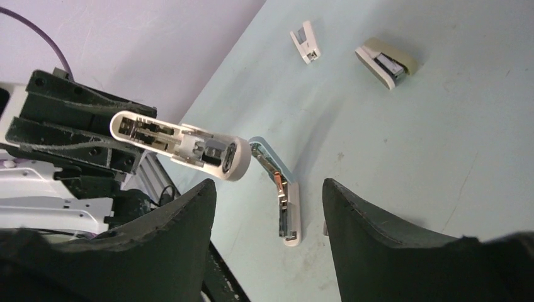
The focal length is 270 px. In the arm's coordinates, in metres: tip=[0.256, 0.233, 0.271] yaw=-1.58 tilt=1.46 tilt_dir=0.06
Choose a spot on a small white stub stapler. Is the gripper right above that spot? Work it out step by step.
Small white stub stapler: pixel (390, 63)
Spot straight below the gripper: (391, 257)
Error right in the picture: about 0.070 m
Error up in the picture: about 0.275 m
Picture right, in the arm's axes = (cos(yaw), sin(yaw)) = (cos(-1.58), sin(-1.58)) = (-0.009, -1.000)
Picture up, in the arm's axes = (-sin(yaw), cos(yaw)) = (1.000, -0.009)
Move = error right * picture right + error up * picture up = 0.070 * (-0.009, -1.000) + 0.275 * (1.000, -0.009) = (0.274, -0.072) m
New position = tip + move = (0.256, 0.233) + (0.274, -0.072) = (0.530, 0.161) m
Distance to move = sqrt(0.274^2 + (-0.072)^2) = 0.283 m
Lined up (within 0.02 m)? 0.283 >= 0.02, so no
